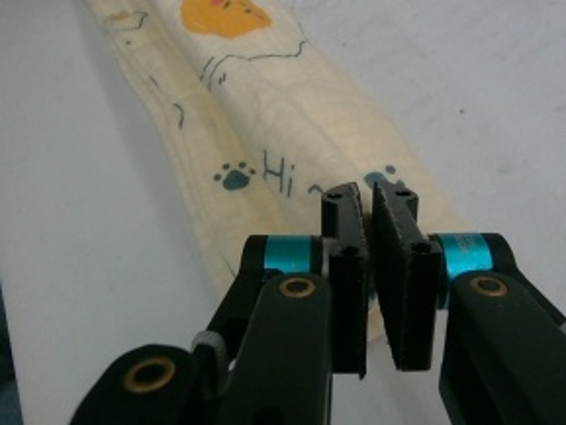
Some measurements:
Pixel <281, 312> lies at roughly 2.6 in from the camera.
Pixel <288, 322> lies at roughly 2.5 in from the camera.
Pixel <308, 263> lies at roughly 3.3 in from the camera.
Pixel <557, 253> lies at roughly 5.3 in from the camera.
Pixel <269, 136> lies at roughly 6.3 in from the camera.
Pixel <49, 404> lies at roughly 6.0 in from the camera.
